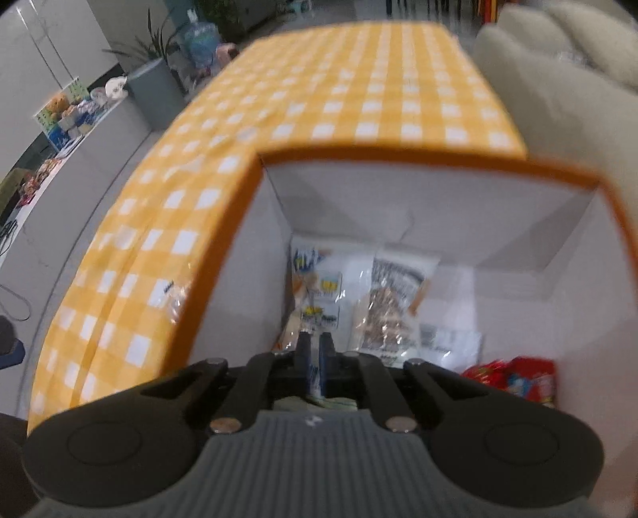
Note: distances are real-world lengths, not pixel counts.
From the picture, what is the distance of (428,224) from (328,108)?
287mm

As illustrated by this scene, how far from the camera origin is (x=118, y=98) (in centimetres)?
119.2

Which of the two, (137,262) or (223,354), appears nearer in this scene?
(223,354)

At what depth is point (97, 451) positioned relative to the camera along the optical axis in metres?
0.038

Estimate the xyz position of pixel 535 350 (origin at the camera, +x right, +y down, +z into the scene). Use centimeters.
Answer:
(16.2, 6.1, 16.8)

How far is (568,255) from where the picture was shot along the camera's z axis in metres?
0.155

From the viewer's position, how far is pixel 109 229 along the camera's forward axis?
352mm

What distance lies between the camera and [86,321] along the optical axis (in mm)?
272

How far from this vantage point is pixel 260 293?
6.84 inches

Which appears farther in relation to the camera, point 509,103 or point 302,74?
point 509,103

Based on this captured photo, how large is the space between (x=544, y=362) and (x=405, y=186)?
15.7 centimetres

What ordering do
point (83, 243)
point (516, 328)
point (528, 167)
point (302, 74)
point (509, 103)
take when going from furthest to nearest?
point (83, 243) > point (509, 103) > point (302, 74) > point (516, 328) > point (528, 167)

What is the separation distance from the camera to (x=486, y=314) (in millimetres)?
192

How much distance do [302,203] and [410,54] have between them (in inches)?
20.15

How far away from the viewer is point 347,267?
0.592 ft

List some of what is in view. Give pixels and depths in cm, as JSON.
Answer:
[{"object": "barcode label", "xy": [451, 343], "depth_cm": 18.9}, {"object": "white printed header", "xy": [393, 303], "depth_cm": 17.0}]

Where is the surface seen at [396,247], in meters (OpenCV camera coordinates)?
(0.059, -0.014, 0.209)

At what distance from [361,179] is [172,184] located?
302 millimetres
